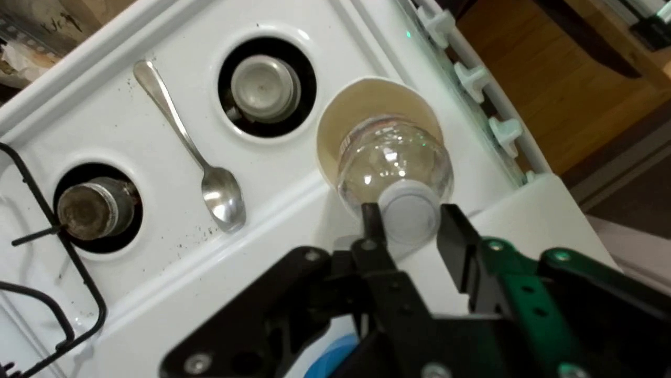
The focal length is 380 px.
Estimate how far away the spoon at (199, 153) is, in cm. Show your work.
Actual size ≈ 19.5 cm
Endpoints: (148, 60), (240, 227)
Size in pixels = sqrt((240 - 148)^2 + (227 - 60)^2) = 191 px
Distance from the camera = focal length * actual size / size in pixels = 380 * 19.5 / 191 = 38.8 cm
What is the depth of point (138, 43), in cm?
38.6
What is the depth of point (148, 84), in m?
0.397
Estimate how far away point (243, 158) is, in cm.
40.1
